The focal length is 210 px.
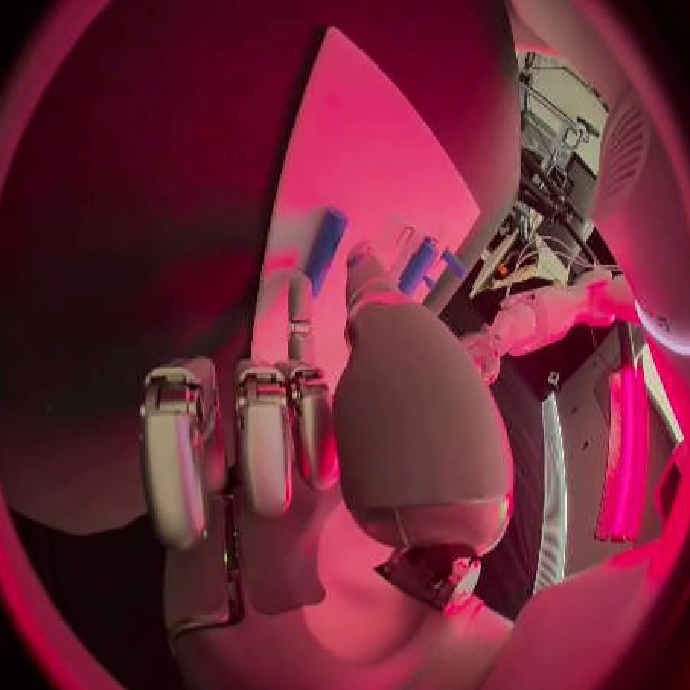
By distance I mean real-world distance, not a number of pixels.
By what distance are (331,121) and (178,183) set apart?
0.245ft

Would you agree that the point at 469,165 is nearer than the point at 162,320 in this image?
No

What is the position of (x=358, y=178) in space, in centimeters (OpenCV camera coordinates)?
(0.9, -8.5, 11.5)

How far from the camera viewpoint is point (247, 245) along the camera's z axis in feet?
0.33

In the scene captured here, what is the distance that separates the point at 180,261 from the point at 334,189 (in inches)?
3.61

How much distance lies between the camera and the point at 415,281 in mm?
222

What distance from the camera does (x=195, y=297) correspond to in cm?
9.7

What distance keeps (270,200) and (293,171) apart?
0.02 m

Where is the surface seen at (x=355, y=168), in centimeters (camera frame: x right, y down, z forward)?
(0.7, -8.7, 10.8)

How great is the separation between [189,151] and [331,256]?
0.09 meters

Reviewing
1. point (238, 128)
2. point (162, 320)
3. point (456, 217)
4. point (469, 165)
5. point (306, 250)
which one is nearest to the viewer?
point (238, 128)

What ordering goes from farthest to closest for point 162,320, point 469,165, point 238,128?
point 469,165, point 162,320, point 238,128

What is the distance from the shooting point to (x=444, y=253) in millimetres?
292

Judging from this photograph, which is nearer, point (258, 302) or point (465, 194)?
point (258, 302)

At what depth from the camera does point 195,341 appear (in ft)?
0.38

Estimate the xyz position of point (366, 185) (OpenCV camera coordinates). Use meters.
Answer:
(0.015, -0.086, 0.122)

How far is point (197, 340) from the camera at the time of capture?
0.377 feet

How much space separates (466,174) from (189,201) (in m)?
0.28

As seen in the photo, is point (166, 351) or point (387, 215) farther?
point (387, 215)

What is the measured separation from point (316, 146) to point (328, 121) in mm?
13

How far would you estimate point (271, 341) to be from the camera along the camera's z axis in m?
0.17

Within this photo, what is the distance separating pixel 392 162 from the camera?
12.1cm

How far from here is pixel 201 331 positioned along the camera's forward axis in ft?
0.37
